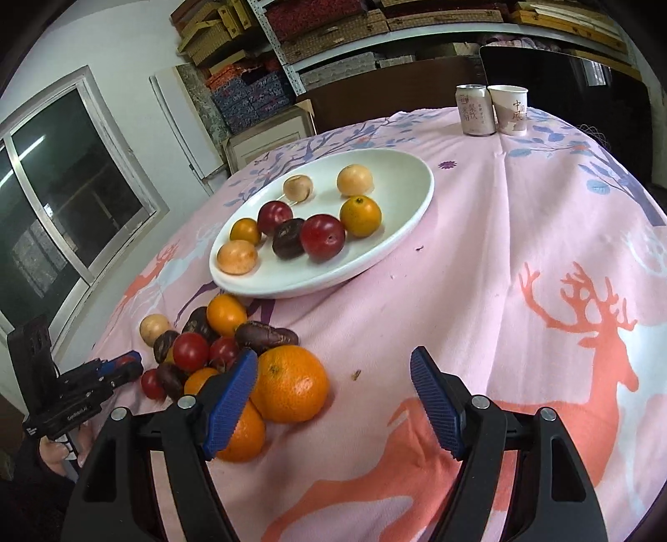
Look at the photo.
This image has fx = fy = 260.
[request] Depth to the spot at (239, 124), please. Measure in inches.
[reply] Roughly 53.4 inches.
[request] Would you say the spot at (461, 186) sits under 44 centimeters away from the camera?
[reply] yes
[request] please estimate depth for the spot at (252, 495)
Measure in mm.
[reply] It's about 104 millimeters away.
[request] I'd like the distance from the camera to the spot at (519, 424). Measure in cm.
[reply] About 6.0 centimeters from the camera.
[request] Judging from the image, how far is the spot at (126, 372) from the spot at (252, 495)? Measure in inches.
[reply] It comes to 7.1 inches.
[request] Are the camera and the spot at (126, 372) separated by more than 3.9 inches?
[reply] yes
